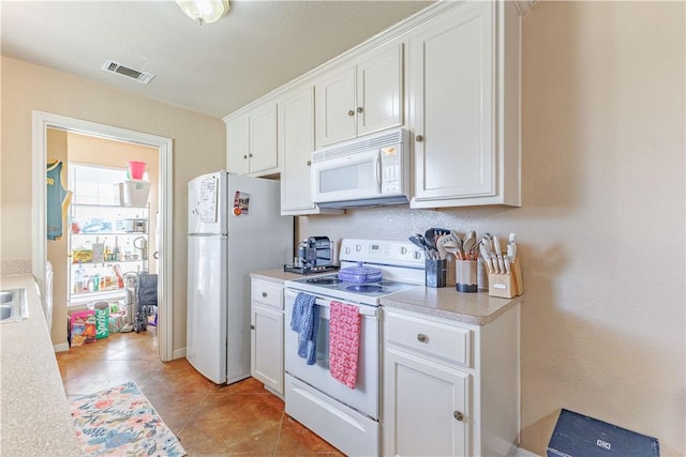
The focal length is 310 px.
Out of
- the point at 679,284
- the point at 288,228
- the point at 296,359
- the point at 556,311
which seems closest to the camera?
the point at 679,284

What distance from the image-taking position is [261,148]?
112 inches

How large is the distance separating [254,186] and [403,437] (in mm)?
2062

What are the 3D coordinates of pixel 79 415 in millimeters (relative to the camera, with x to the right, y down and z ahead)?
(-1729, 1233, 2061)

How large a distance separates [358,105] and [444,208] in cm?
86

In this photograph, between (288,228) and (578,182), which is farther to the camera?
(288,228)

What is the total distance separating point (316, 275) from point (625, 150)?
1821mm

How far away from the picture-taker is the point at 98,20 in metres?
1.82

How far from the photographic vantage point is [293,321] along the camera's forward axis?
1.91 meters

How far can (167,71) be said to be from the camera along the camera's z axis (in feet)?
7.80

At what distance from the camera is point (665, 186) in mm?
1322

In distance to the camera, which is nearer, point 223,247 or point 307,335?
point 307,335

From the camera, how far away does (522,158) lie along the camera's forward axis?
66.0 inches

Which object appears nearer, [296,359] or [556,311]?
[556,311]

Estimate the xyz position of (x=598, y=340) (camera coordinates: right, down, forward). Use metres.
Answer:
(1.20, 0.53, 1.47)

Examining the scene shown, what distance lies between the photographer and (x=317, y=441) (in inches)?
71.9

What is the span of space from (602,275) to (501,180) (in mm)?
639

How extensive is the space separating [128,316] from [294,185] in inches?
119

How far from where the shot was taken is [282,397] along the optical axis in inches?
87.3

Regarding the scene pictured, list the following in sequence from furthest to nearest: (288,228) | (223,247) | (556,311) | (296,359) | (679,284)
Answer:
(288,228)
(223,247)
(296,359)
(556,311)
(679,284)

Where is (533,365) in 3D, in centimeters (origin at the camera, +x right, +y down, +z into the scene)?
(99, 72, 164)

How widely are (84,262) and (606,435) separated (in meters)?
5.28

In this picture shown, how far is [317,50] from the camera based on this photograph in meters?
2.12
